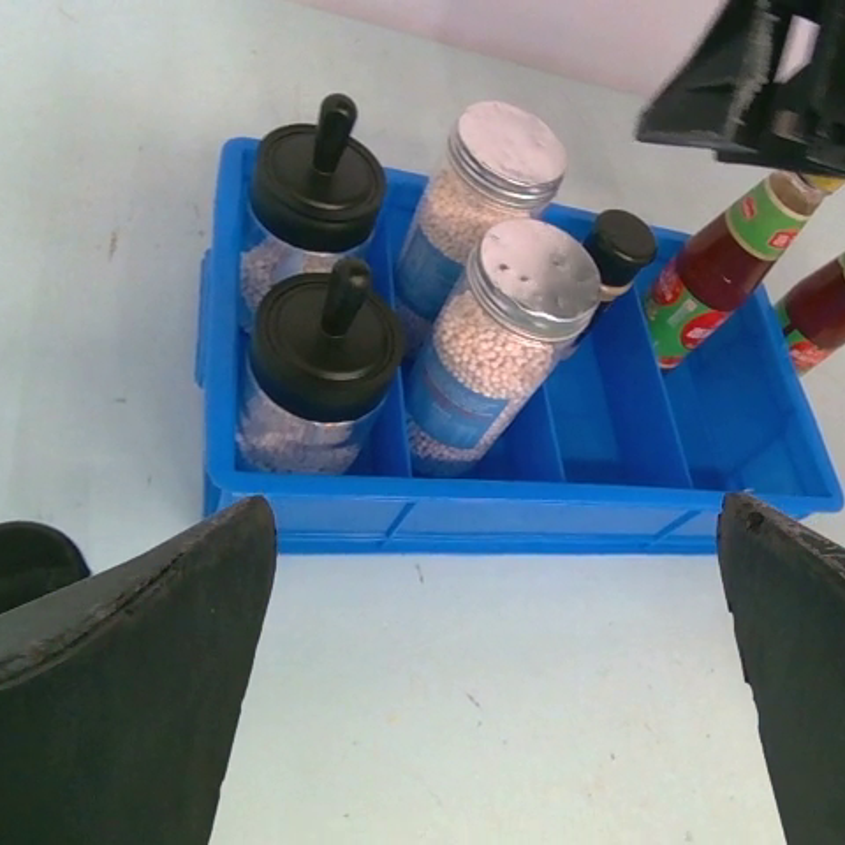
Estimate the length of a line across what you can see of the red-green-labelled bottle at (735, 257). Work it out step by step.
Actual span ~ 4.6 cm
Edge pixels: (705, 227), (760, 282)
Span in the image = sqrt((760 - 705)**2 + (282 - 227)**2) = 78 px
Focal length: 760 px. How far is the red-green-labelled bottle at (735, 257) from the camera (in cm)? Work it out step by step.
Depth = focal length * actual span / span in the image = 760 * 4.6 / 78 = 44.8 cm
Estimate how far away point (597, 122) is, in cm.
67.7
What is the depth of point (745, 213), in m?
0.430
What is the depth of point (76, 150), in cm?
44.0
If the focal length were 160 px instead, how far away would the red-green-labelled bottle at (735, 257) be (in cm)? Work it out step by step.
Depth = focal length * actual span / span in the image = 160 * 4.6 / 78 = 9.4 cm
